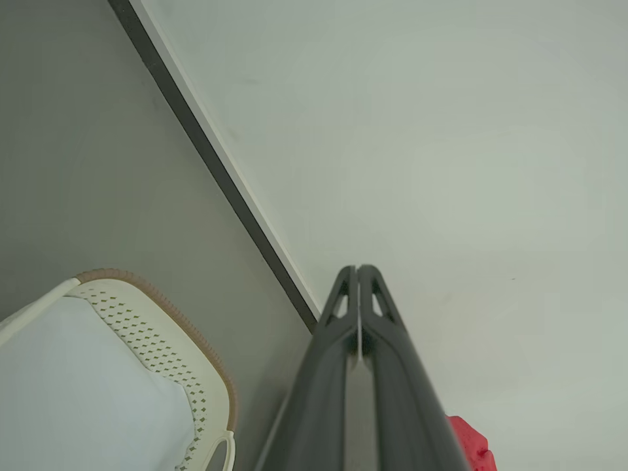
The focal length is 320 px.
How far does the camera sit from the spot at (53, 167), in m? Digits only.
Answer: 0.494
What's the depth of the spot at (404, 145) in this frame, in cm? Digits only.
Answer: 64.0
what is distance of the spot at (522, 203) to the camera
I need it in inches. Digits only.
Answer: 24.9
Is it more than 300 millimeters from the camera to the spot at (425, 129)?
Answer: Yep
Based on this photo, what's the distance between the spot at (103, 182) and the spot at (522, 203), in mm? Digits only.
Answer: 786
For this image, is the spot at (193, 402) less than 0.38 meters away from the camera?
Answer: Nope
